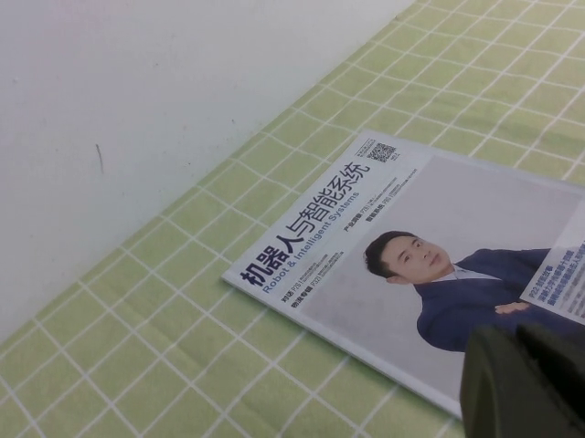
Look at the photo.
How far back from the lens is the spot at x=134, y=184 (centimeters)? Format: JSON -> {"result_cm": 56.5}
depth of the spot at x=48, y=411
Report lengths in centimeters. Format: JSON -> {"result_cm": 45.6}
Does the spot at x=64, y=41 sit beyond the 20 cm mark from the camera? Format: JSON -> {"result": true}
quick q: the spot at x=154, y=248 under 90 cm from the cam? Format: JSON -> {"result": true}
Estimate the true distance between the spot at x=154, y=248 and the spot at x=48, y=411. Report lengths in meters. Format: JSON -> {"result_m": 0.180}
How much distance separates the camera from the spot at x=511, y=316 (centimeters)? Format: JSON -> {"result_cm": 40.4}
